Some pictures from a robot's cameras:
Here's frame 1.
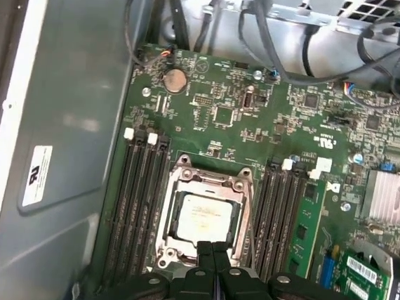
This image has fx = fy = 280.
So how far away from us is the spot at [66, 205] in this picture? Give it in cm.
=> 17.9 centimeters
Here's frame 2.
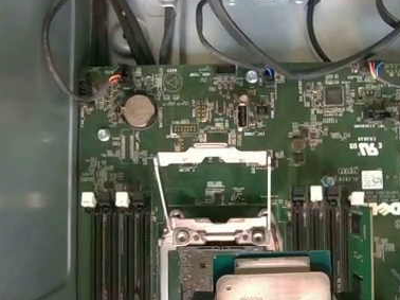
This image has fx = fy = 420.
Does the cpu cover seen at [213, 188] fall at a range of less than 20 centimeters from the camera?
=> No
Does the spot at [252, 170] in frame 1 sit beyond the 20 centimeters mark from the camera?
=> Yes
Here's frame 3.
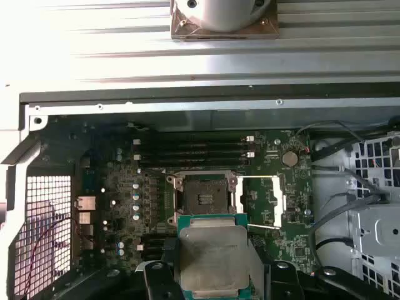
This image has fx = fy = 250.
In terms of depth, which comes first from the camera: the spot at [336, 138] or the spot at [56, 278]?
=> The spot at [56, 278]
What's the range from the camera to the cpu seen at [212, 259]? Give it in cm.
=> 15.5 centimeters
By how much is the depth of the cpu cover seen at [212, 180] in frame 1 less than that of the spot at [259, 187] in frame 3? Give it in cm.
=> 8.9 centimeters
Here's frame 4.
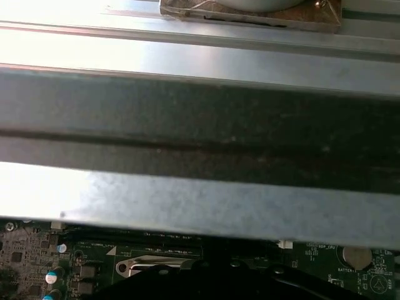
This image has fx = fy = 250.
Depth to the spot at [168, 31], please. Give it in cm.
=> 22.0 centimeters
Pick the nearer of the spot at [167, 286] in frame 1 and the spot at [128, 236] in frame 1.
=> The spot at [167, 286] in frame 1
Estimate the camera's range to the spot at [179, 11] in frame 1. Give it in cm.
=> 25.7 centimeters
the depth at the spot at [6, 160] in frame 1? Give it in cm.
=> 10.0 centimeters
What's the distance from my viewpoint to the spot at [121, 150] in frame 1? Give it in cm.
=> 24.8 centimeters
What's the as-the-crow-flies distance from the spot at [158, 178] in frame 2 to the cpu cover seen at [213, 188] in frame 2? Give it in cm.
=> 3.4 centimeters
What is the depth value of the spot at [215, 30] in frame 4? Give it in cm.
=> 22.1 centimeters
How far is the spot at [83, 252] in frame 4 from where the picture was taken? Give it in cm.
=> 17.2 centimeters
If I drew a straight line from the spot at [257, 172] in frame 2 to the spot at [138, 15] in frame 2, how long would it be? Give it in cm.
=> 13.7 centimeters
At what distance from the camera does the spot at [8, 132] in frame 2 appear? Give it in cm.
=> 20.9 centimeters
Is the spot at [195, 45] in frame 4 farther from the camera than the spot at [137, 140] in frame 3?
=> No
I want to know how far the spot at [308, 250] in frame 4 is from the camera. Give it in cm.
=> 17.3 centimeters
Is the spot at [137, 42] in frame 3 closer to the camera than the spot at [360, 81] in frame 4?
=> No
